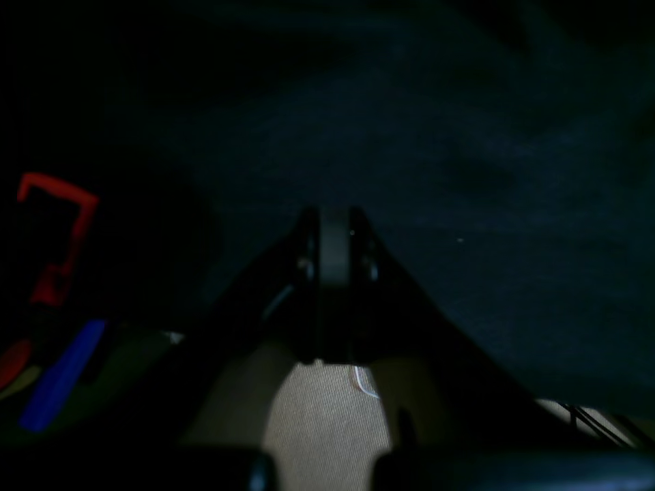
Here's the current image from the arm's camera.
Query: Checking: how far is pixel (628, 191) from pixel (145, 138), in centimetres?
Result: 21.0 centimetres
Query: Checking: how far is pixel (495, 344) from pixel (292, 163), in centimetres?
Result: 12.5 centimetres
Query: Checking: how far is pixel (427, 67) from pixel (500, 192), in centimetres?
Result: 6.1 centimetres
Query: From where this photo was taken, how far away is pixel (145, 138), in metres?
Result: 0.165 metres
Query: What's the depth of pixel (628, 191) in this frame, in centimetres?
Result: 15.6 centimetres
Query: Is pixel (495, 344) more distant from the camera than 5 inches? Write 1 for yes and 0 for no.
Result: 1
